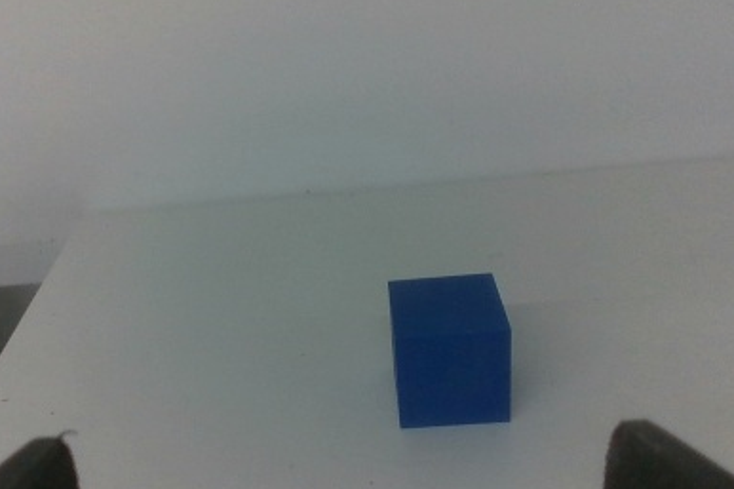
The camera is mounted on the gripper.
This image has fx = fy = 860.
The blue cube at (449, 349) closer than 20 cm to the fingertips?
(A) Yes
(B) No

(B)

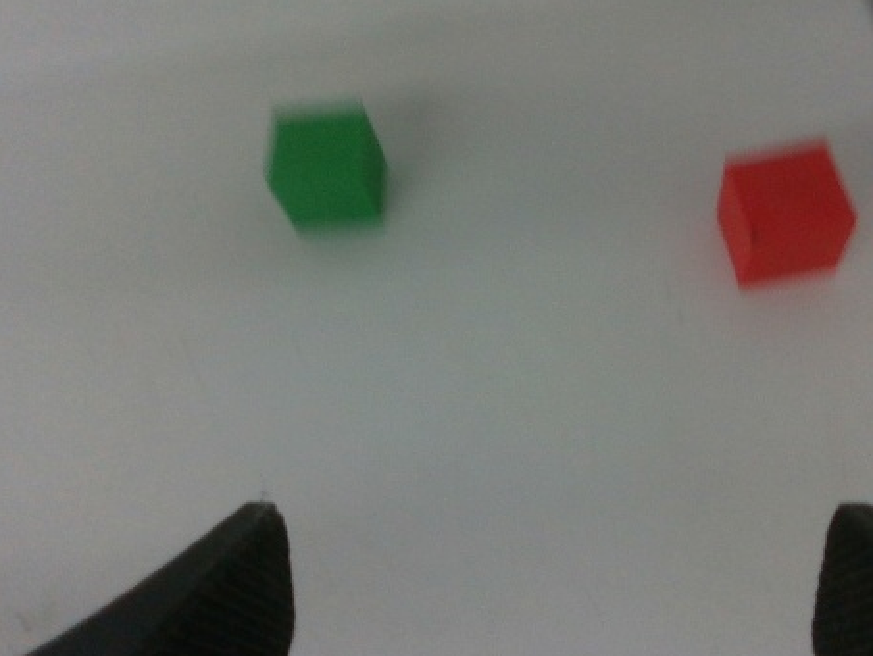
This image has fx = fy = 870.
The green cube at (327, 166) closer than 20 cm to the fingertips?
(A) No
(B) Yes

(A)

